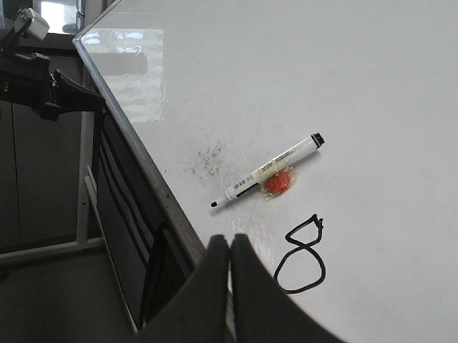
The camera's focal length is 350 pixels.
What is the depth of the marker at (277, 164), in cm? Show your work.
True span ≈ 14.1 cm
Edges: (211, 206), (321, 137)
Span in the image = √((321 - 211)² + (206 - 137)²) = 130 px
Depth = focal length × true span / span in the image = 350 × 14.1 / 130 = 38.0 cm
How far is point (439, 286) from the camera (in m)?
0.26
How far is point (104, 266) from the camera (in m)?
1.26
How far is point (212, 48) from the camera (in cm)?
56.0
